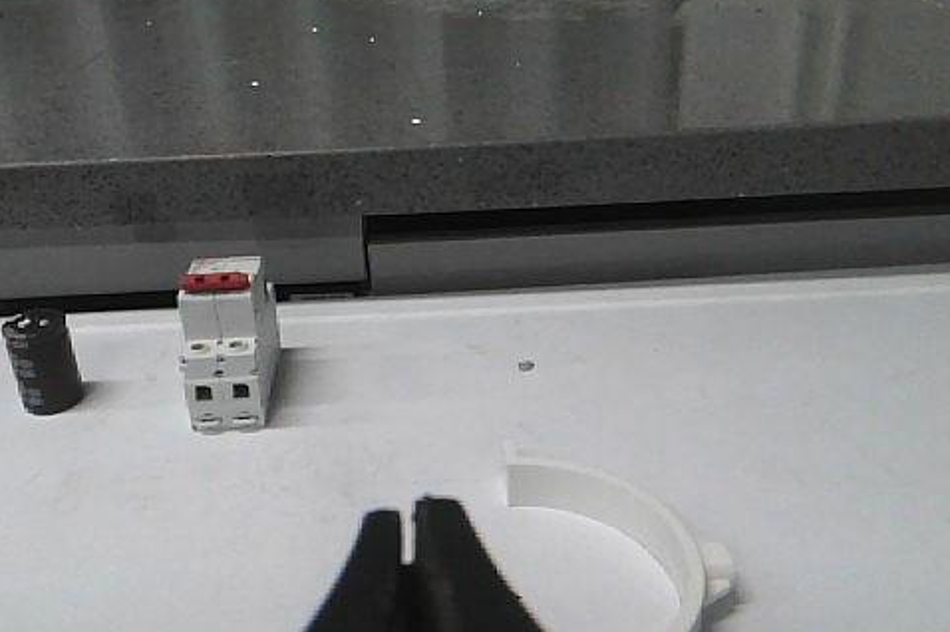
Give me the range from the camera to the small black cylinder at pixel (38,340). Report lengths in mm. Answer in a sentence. Seen from the camera, the small black cylinder at pixel (38,340) lies at a depth of 476 mm.
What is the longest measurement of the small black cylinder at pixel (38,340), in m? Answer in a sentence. The span of the small black cylinder at pixel (38,340) along its longest direction is 0.052 m.
